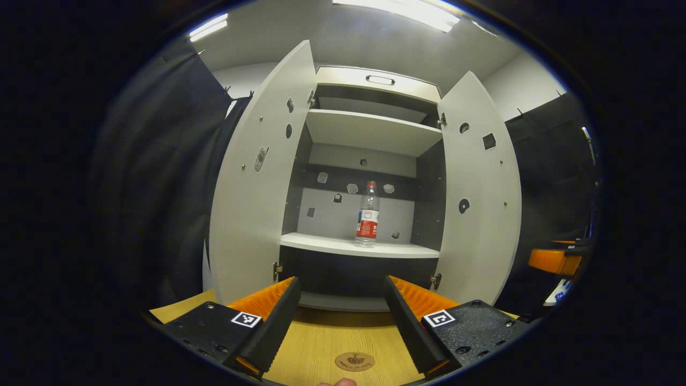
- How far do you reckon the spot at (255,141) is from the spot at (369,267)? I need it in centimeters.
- roughly 64.7 cm
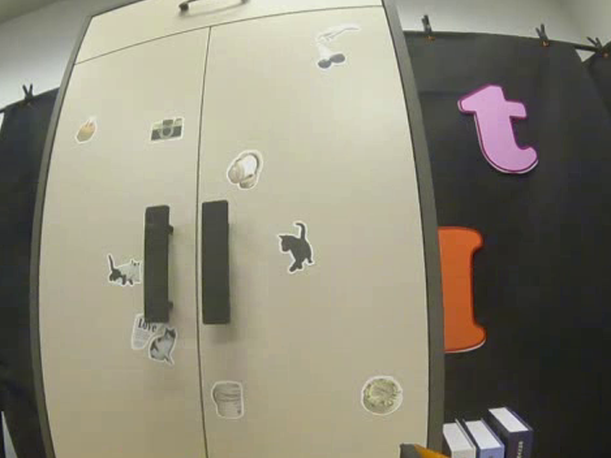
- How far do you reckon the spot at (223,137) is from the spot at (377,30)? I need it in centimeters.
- roughly 28.7 cm
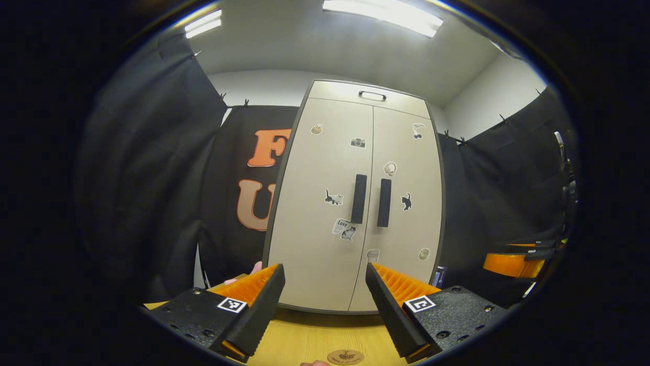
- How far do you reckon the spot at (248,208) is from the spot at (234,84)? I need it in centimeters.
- roughly 191.3 cm
